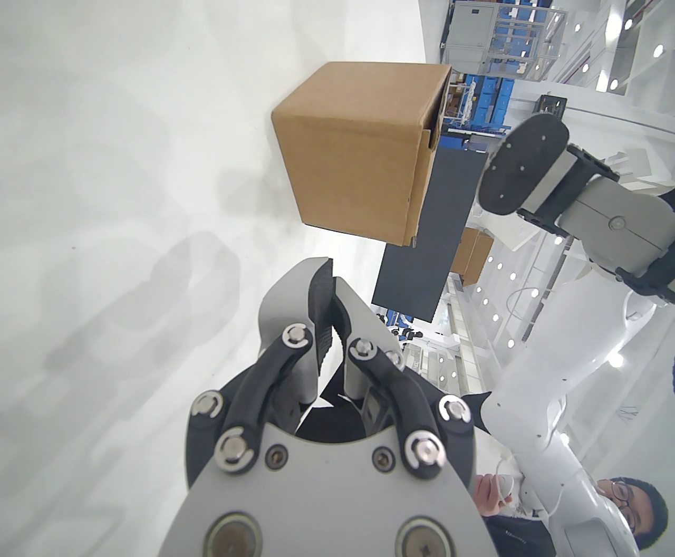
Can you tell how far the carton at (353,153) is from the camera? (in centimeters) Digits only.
13.2

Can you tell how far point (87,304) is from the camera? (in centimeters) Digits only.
8.0

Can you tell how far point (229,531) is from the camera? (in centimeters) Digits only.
4.7

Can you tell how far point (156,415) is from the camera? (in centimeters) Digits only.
11.7

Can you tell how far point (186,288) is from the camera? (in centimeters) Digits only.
11.6

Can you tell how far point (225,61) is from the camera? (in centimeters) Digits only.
10.2

